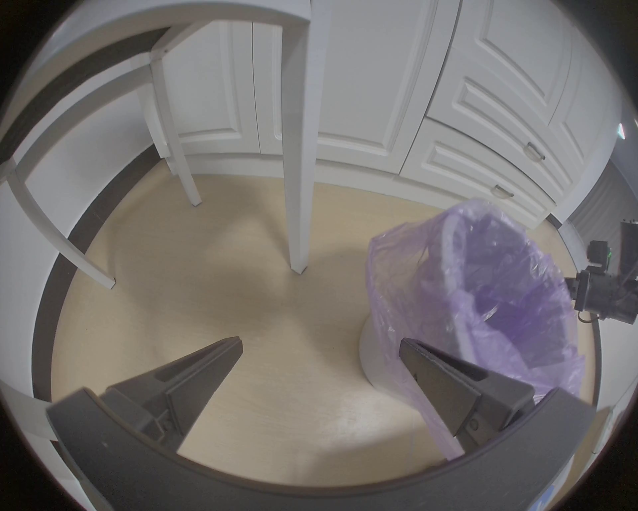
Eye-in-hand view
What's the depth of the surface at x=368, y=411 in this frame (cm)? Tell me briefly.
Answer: Estimated at 21.7cm.
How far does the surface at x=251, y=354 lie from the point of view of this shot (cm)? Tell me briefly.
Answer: 25.2cm.
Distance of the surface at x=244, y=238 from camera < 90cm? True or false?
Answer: true
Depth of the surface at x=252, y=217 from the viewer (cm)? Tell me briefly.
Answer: Maybe 41.4cm.
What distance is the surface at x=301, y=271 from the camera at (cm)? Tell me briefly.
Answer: I'd say 33.1cm.
